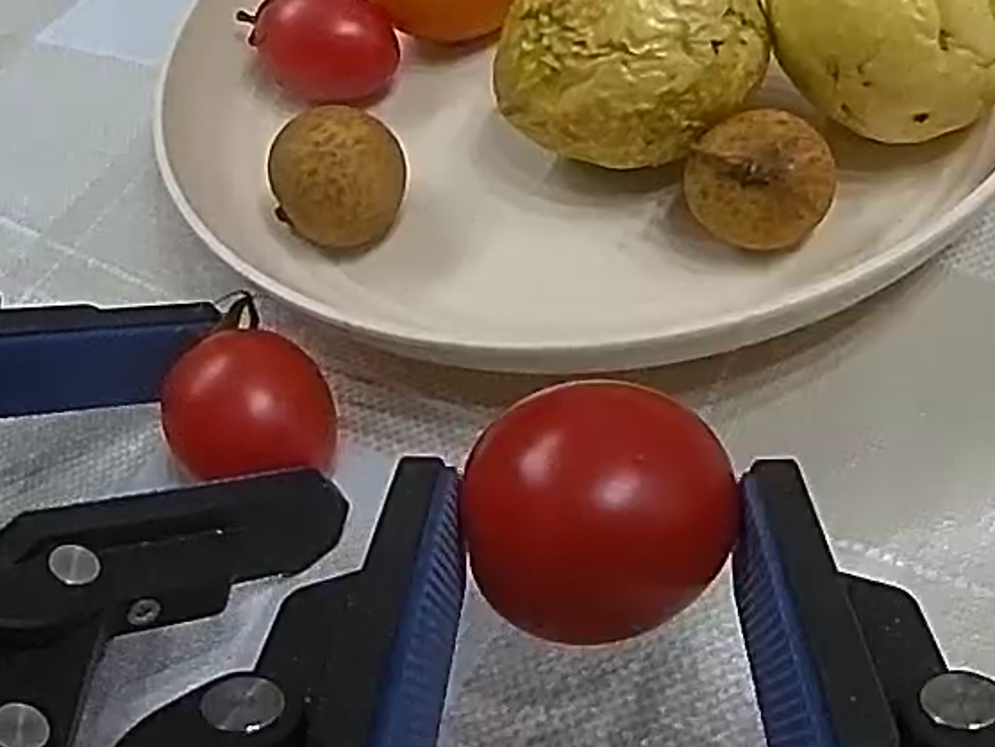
To bring the small brown longan at <329, 167> to the beige plate at <518, 263>, should the robot move it toward the left or the right side of the image?
right

Is the small brown longan at <329, 167> narrower than 1 cm or not? Write 1 for yes and 0 for no.
0

